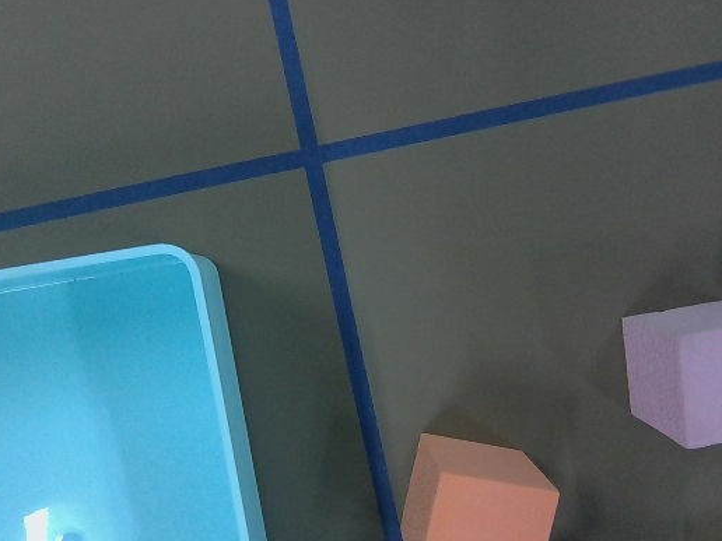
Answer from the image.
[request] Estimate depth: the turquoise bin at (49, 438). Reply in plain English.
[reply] Roughly 372 mm.
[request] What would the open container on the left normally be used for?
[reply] Holding or storing items
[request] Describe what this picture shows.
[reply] A light blue open bin, an orange block and a light purple block sit on a dark grey surface marked with crossing blue lines.
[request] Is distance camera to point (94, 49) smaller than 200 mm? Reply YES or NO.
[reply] NO
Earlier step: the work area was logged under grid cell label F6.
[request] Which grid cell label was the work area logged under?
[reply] The work area was logged under grid cell F6.
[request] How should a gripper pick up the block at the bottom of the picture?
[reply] Close the fingers on two opposite sides and lift it straight up.
